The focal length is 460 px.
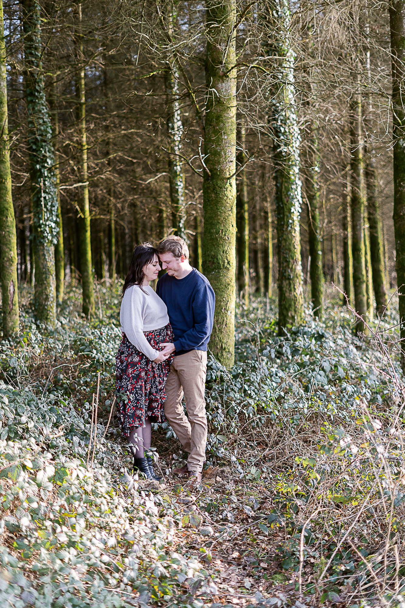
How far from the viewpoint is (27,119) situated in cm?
924

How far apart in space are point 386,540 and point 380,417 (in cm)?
260

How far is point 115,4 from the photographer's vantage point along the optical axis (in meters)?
6.13

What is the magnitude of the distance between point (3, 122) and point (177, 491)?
20.7ft

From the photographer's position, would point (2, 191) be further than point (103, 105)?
No

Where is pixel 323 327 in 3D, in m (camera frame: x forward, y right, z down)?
(8.38, 2.21, 0.42)

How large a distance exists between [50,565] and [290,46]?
6.86 metres

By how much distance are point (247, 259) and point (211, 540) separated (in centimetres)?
1227

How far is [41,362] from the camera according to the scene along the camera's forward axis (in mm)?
6160

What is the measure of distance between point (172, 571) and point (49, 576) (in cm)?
86

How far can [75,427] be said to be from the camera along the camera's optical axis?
4.40 meters

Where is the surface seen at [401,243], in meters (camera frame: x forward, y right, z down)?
(6.54, 2.83, -0.86)

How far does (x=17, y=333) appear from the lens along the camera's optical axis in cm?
754

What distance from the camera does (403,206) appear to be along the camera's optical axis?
645 centimetres

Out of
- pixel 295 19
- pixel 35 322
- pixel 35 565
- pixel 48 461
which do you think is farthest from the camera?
pixel 35 322

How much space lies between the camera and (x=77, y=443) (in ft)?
13.5

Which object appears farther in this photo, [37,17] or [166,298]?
[37,17]

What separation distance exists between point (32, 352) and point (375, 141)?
19.0ft

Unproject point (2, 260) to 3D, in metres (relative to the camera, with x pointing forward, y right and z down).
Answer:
(7.35, -3.19, -0.70)

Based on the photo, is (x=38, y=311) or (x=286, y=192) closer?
(x=286, y=192)

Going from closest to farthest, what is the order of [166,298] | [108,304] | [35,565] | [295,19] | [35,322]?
[35,565] → [166,298] → [295,19] → [35,322] → [108,304]

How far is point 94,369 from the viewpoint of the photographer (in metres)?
5.88

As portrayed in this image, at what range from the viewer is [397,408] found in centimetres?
354
